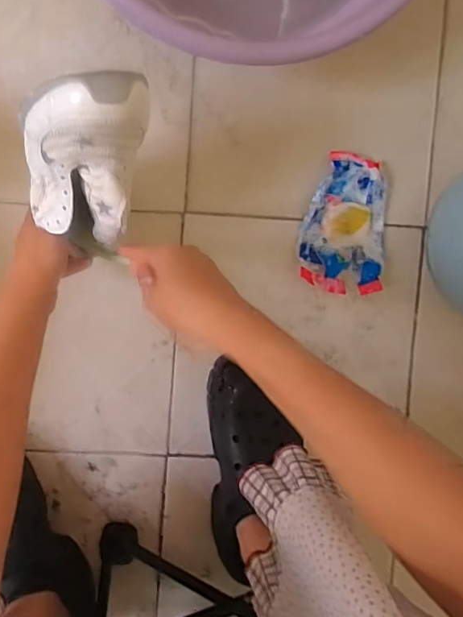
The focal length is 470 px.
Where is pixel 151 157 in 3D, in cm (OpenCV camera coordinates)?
(-9.9, -18.7, 52.9)

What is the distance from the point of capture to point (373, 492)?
34.3cm

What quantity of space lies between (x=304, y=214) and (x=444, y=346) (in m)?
0.244

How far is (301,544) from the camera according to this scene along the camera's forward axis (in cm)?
37.3

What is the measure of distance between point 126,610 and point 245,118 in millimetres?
626

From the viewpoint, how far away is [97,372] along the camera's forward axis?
571 mm

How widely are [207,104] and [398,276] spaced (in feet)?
1.050

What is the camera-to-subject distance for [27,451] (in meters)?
0.557

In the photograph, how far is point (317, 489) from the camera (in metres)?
0.401

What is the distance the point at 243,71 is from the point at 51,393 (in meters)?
0.447

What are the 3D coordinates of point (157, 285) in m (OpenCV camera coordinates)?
(-0.064, -0.023, 0.374)

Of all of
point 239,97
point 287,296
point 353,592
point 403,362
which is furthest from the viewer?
point 403,362

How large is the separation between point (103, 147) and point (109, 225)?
0.091m

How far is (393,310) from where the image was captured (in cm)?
65.1

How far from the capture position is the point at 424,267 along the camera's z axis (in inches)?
25.50

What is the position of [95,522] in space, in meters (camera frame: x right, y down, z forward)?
(-0.179, 0.253, 0.608)

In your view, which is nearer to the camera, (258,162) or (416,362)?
(258,162)

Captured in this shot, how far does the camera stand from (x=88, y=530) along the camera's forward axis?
60.5cm

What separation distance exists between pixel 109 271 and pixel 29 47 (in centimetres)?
27.8

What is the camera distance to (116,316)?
1.838ft

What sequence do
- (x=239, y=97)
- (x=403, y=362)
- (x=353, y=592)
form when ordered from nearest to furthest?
(x=353, y=592), (x=239, y=97), (x=403, y=362)

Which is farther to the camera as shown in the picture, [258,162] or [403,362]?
[403,362]

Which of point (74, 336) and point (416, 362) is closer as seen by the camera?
point (74, 336)
